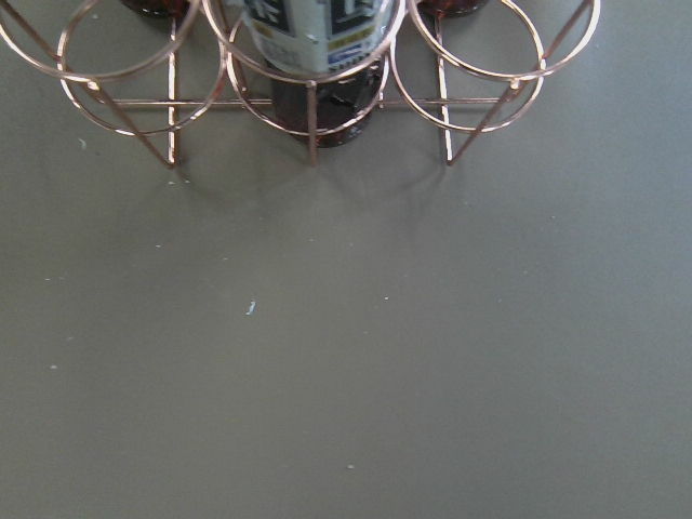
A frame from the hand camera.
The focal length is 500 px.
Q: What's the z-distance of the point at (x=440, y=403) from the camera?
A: approx. 31.3 centimetres
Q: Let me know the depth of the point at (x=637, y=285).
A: approx. 33.0 centimetres
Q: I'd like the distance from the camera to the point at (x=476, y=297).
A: approx. 32.2 centimetres
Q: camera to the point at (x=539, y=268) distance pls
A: approx. 32.8 centimetres
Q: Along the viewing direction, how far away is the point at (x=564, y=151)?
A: approx. 33.9 centimetres
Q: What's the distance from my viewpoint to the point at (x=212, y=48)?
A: approx. 33.2 centimetres
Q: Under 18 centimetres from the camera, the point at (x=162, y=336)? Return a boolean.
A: false
